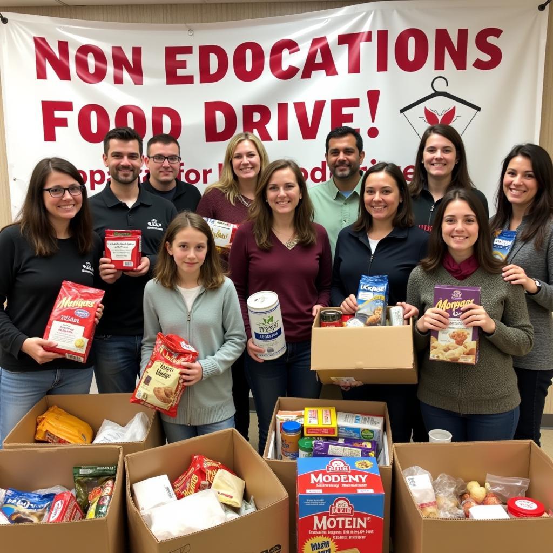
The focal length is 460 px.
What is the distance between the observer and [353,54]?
2.63 meters

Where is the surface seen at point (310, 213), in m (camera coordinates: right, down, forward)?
(0.15, -0.28, 2.03)

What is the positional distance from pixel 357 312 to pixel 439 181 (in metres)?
0.91

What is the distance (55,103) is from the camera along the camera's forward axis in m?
2.78

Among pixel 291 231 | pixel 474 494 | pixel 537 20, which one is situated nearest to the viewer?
pixel 474 494

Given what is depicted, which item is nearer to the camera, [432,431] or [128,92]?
[432,431]

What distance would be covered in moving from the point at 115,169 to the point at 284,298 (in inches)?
38.7

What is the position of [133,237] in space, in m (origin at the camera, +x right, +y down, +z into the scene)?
(-0.57, -0.15, 1.83)

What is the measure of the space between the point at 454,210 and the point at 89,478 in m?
1.45

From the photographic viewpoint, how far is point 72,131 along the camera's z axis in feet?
9.23

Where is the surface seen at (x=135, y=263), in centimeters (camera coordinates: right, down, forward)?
(-56, -5, 183)

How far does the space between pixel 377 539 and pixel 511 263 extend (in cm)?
124

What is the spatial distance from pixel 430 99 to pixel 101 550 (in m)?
2.62

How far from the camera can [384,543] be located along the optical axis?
1.27m

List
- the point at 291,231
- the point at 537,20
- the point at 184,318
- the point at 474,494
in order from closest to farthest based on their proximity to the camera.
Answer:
the point at 474,494
the point at 184,318
the point at 291,231
the point at 537,20

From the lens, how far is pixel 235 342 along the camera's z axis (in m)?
1.74

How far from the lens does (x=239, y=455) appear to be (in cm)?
144

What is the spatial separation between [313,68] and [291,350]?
1696 mm

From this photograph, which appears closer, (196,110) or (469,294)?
(469,294)

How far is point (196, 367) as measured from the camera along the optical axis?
1.56 meters

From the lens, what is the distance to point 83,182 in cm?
179

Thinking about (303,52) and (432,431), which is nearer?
(432,431)

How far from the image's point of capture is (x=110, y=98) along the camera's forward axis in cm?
278
